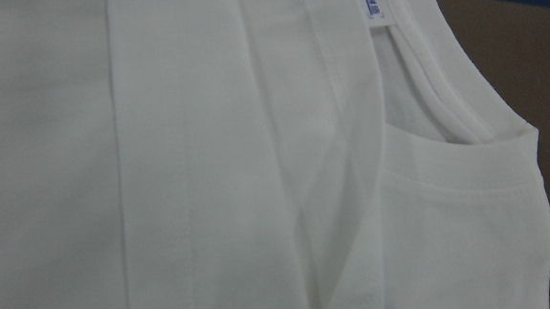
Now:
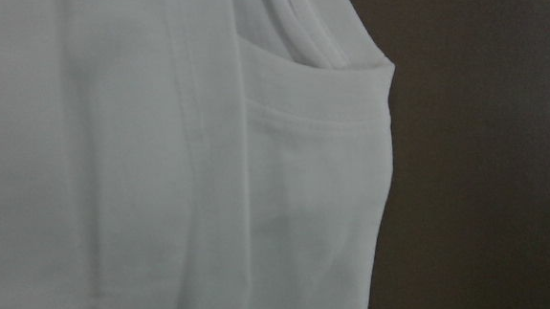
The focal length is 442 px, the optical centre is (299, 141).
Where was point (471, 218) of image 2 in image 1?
out of view
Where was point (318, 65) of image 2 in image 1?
[469, 142]
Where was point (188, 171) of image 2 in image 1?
[378, 249]
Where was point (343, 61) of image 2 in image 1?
[490, 134]
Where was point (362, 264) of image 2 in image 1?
out of view
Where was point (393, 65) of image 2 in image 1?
[537, 130]
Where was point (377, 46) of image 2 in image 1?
[517, 113]
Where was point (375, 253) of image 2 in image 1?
[549, 307]
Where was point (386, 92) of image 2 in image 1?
[535, 155]
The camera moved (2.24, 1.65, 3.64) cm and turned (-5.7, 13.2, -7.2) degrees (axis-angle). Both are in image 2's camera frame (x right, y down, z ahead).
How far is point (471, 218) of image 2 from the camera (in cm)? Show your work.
Same point in image 1: out of view, so can't triangulate
Estimated depth ≈ 21.6 cm
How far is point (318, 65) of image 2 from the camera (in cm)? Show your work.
Same point in image 1: (469, 142)
Lens distortion: small
With the camera's turn undone = (469, 142) rotated by (5.7, -13.2, 7.2) degrees = (362, 113)
Parallax in y = 113 − 65 = 48 px
Pixels from centre = 113 − 141 = -28 px
Depth = (focal length × move down − pixels from centre × move ahead) / parallax = (442 × 1.65 − (-28) × 3.64) / 48 = (729.3 − (-101.92)) / 48 = 831.22 / 48 = 17.3 cm
